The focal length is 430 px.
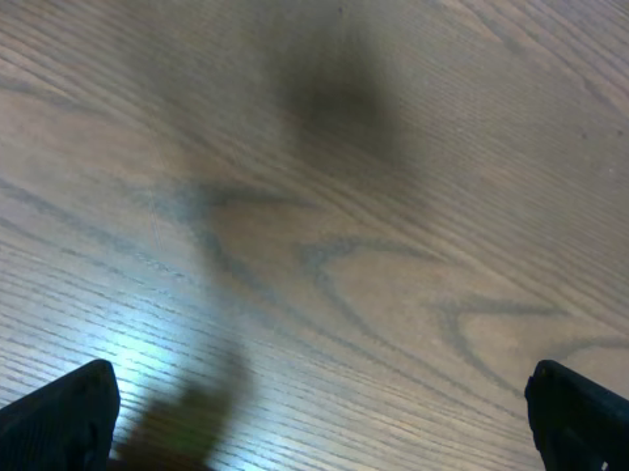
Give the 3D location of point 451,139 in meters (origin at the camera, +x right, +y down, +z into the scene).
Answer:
(0.102, -0.072, 0.316)

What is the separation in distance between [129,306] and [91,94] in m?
0.133

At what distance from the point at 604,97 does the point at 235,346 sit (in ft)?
1.173

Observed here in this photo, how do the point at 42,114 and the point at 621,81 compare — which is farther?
the point at 621,81

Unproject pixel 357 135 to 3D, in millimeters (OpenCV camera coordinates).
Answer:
(30, -70, 300)

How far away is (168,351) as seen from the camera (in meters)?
0.263

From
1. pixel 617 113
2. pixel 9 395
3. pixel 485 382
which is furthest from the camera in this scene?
pixel 617 113

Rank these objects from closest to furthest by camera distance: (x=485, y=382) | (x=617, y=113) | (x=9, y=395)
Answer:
1. (x=9, y=395)
2. (x=485, y=382)
3. (x=617, y=113)

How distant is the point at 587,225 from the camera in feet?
1.114

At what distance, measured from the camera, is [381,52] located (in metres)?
0.308

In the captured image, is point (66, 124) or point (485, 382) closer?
point (66, 124)

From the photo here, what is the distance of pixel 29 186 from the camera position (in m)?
0.252

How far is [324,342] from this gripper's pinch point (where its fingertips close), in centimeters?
19.4

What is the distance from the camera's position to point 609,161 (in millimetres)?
348

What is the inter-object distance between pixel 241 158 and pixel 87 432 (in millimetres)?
214

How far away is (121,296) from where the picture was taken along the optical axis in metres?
0.259

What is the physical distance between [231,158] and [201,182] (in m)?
0.025

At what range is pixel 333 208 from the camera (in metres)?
0.292

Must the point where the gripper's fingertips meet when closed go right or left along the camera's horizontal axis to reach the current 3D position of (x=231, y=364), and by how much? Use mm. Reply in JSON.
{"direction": "left", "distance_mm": 53}

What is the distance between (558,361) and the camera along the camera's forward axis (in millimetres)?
326

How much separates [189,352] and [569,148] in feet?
1.074

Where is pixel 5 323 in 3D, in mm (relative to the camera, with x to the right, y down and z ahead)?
(-178, 51, 245)

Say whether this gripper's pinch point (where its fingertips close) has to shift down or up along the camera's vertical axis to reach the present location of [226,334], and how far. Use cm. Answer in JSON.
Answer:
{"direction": "down", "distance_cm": 2.9}

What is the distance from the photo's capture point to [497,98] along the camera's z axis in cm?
32.8

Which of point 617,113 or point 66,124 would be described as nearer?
point 66,124

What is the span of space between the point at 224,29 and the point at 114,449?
0.274m

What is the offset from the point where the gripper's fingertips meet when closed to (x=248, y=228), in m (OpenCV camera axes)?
(-0.043, -0.039, 0.184)
